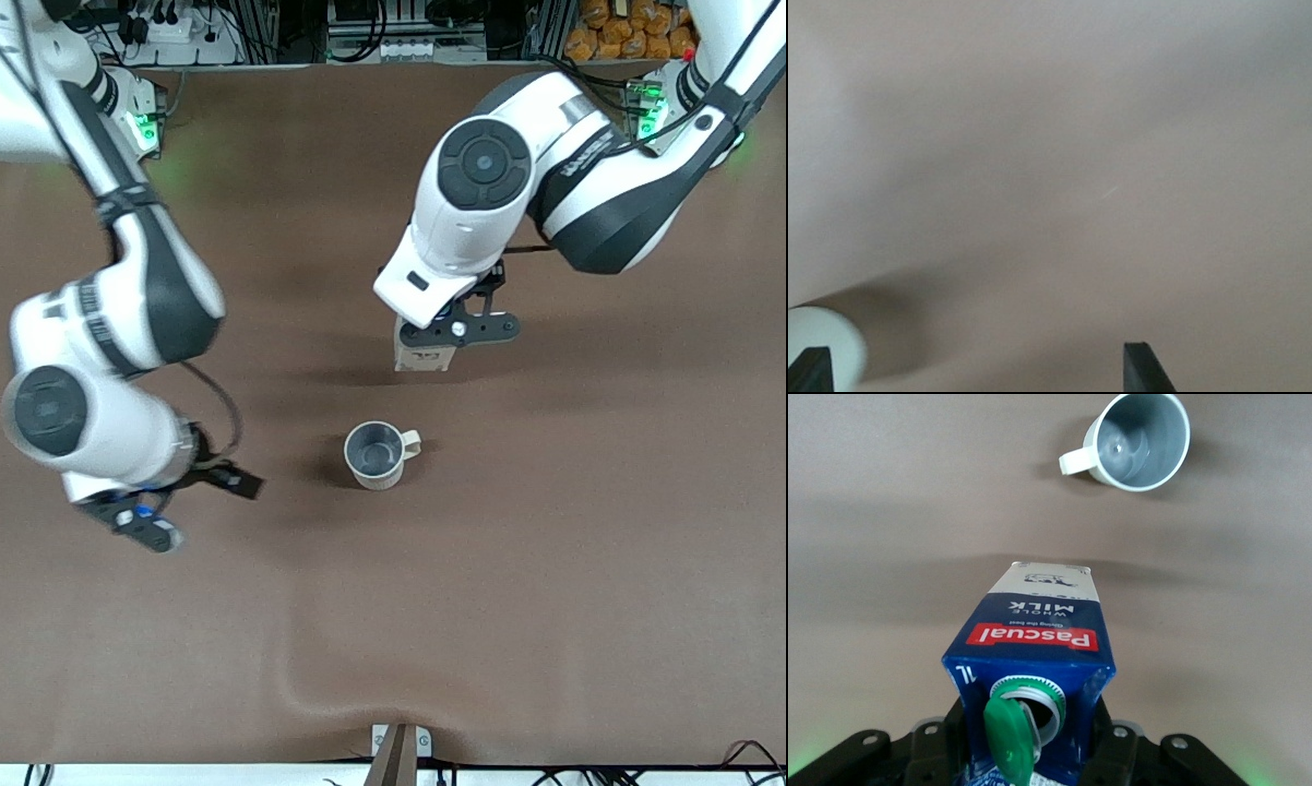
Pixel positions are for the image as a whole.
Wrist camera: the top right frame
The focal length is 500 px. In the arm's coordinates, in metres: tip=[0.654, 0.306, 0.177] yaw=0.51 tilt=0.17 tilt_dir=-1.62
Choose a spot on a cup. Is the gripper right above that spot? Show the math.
Cup: at (812, 328)
Spot straight below the gripper: (1019, 190)
Offset right in the picture ~ -0.140 m
Offset up in the picture ~ -0.091 m
Picture right, in the arm's axes = (cos(yaw), sin(yaw)) = (cos(0.51), sin(0.51)) = (0.873, 0.488)
Picture up, in the arm's axes = (-sin(yaw), cos(yaw)) = (-0.488, 0.873)
Move = offset right * picture right + offset up * picture up = -0.140 * (0.873, 0.488) + (-0.091) * (-0.488, 0.873) = (-0.078, -0.148) m
Goal = tip + move = (0.654, 0.306) + (-0.078, -0.148) = (0.576, 0.158) m
Length of the move = sqrt((-0.078)**2 + (-0.148)**2) = 0.167 m
Lined up (within 0.02 m)? 0.167 >= 0.02, so no
